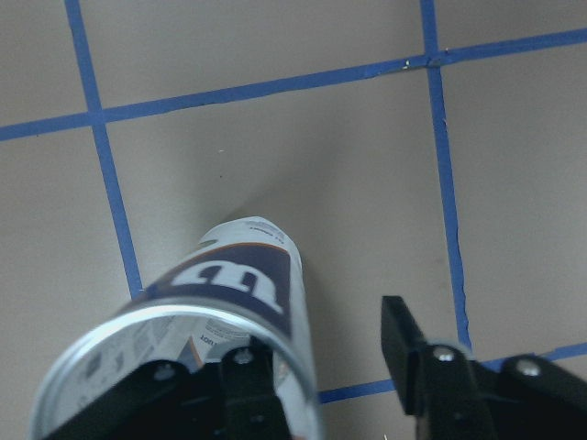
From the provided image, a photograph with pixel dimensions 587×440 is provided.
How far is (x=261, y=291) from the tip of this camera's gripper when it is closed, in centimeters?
3.2

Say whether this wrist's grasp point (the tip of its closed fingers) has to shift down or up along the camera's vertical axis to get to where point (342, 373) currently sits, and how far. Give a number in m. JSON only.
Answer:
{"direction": "down", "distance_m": 0.080}

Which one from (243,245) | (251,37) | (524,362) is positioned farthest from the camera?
(251,37)

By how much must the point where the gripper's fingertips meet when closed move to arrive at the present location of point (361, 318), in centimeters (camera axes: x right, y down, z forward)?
(3.4, 3.7, 16.5)

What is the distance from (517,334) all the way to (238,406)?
0.308m

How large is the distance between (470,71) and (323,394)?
26.3 centimetres

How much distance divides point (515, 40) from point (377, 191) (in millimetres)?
145

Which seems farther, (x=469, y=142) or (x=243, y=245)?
(x=469, y=142)

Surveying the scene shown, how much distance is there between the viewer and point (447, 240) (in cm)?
32.0

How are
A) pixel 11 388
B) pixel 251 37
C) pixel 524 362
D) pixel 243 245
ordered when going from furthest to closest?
pixel 11 388 → pixel 251 37 → pixel 243 245 → pixel 524 362

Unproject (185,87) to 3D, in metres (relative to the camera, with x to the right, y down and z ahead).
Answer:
(-0.080, -0.091, 0.299)

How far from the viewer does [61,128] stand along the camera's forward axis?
299mm

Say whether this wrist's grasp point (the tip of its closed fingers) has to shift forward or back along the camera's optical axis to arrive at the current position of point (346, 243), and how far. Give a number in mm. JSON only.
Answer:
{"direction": "forward", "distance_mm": 158}

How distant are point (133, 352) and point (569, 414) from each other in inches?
5.46

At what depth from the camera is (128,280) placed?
0.313m

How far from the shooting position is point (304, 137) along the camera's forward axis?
30.7cm

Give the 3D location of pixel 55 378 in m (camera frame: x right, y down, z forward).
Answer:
(-0.073, 0.047, 0.126)

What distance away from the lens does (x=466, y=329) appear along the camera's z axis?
32.9 centimetres

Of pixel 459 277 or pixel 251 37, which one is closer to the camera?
pixel 251 37

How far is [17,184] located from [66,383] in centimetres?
23.2

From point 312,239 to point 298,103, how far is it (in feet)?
0.323

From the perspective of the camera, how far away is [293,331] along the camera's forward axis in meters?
0.132

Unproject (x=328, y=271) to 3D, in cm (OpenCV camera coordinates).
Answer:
(2.1, 4.0, 31.9)

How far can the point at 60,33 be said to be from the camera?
0.958 ft

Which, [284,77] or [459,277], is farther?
[459,277]

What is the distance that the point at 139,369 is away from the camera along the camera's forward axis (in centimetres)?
10.7

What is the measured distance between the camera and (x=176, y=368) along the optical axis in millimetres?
108
